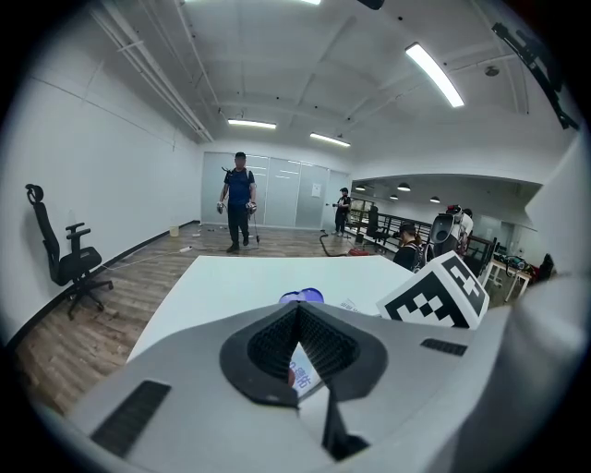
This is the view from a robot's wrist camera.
Input: What's the distance from my viewpoint to pixel [310, 137]? Round it. Answer in a sentence.
Output: It's 4.3 metres away.
Input: What depth would a depth sensor at the camera report for pixel [322, 200]? Round it. Tell me briefly.
Output: Looks like 5.0 metres.
Input: What distance separates pixel [286, 150] from pixel [341, 108]? Round it. Tell me briefly.
Output: Roughly 2.1 metres in a straight line.
Input: Pixel [310, 170] closer than 8.5 metres to the lens?
Output: yes
Input: How much more distant from the viewpoint is pixel [286, 150] than pixel [170, 212]? Round it. Answer in a sentence.
Output: It's 1.6 metres deeper.
